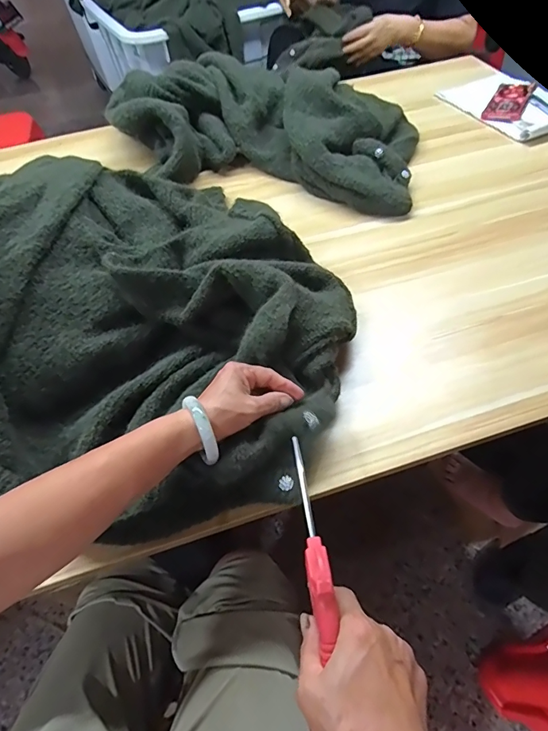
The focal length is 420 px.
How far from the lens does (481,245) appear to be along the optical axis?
67.0cm

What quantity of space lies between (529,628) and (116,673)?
0.90 meters

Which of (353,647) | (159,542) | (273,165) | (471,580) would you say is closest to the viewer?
(353,647)

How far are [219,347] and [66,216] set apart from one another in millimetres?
261

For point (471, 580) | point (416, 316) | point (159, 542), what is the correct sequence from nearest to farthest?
point (159, 542) → point (416, 316) → point (471, 580)

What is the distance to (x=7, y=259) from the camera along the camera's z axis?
19.19 inches

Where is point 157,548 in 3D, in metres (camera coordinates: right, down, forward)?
(-0.117, 0.184, 0.425)

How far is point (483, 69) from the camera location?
102.2 centimetres

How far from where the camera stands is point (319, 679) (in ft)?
0.93

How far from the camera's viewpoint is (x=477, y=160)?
802 millimetres

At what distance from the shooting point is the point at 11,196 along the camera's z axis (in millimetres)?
528

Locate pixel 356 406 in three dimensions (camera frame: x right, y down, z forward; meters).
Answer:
(0.098, 0.049, 0.504)

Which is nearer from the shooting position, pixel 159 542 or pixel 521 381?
pixel 159 542

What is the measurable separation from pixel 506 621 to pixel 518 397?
2.469 feet

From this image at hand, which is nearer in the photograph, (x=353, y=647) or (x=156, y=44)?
(x=353, y=647)

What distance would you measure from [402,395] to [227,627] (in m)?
0.34

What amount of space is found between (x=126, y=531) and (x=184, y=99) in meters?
0.78

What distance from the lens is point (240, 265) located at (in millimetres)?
505

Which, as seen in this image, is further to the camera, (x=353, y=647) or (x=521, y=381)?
(x=521, y=381)

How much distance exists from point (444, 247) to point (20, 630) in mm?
1227

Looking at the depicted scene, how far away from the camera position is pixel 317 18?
1.21 metres

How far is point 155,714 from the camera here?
1.670ft

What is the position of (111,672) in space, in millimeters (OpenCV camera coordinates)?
(-185, 349, 480)
